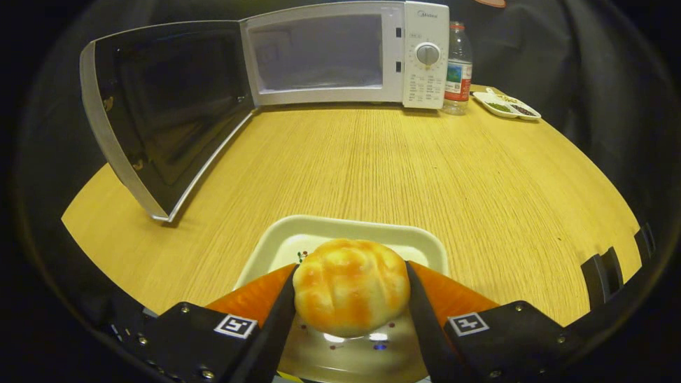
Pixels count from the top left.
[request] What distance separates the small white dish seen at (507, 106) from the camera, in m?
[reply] Somewhere near 0.409 metres.
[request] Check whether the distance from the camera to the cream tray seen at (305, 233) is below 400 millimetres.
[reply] Yes
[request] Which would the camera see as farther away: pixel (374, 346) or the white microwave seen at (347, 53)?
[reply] The white microwave seen at (347, 53) lies farther out.
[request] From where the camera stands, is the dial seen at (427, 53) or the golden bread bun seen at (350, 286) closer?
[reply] The golden bread bun sits closer.
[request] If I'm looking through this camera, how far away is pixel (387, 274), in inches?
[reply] Looks like 4.6 inches.
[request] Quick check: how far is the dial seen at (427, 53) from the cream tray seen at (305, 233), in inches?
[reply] Roughly 14.0 inches in a straight line.
